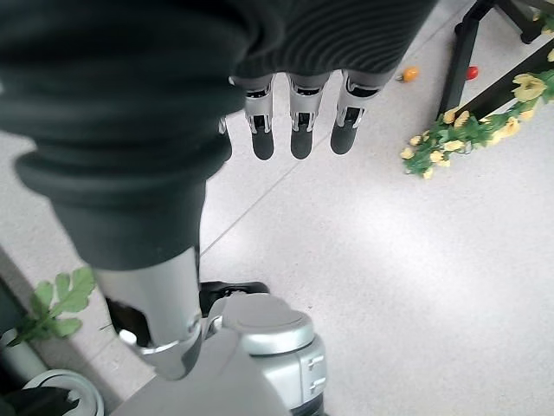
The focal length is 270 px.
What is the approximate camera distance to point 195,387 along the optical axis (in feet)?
0.471

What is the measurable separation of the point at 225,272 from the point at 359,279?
0.937 ft

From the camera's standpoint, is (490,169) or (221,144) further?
(490,169)

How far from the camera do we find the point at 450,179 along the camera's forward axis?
0.618m

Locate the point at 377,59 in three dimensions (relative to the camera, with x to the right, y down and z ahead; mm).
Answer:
(38, -54, 91)

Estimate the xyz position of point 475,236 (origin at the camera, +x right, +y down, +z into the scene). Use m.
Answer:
(0.470, 0.031, 0.606)

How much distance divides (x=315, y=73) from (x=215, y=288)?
1.638ft

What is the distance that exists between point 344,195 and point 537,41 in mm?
646

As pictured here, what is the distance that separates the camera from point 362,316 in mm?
572

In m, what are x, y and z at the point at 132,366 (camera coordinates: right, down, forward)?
(-0.256, 0.282, 0.535)

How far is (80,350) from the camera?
0.534 m

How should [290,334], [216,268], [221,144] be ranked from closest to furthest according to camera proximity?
[221,144] < [290,334] < [216,268]

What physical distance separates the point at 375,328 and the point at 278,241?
272 mm

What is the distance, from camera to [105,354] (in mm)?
536

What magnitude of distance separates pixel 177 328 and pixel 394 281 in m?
0.597

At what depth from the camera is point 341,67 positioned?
3.62 inches

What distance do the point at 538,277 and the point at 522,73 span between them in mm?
473

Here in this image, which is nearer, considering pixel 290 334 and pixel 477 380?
pixel 290 334

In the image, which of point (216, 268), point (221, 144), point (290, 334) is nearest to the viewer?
point (221, 144)

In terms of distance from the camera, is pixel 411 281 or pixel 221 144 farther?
pixel 411 281

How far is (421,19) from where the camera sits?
75mm

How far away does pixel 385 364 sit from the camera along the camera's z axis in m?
0.565

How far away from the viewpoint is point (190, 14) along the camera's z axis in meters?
0.045
